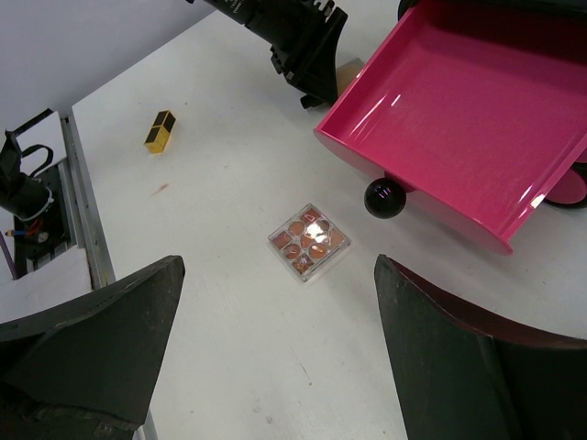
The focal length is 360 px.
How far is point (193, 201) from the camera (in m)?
0.498
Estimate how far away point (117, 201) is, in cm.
55.3
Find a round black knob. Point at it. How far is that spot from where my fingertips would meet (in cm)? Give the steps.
Where the fingertips would meet: at (278, 265), depth ≈ 14.9 cm
Round black knob: at (383, 194), depth ≈ 26.1 cm
Ahead = object depth - fingertip depth = 26.1 - 14.9 = 11.2 cm
Right of the fingertips ≈ 7.2 cm
Down from the fingertips ≈ -3.9 cm
Total distance = √(ahead² + right² + down²) = √(11.2² + 7.2² + (-3.9)²) = 13.9 cm
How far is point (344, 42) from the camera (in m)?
0.576
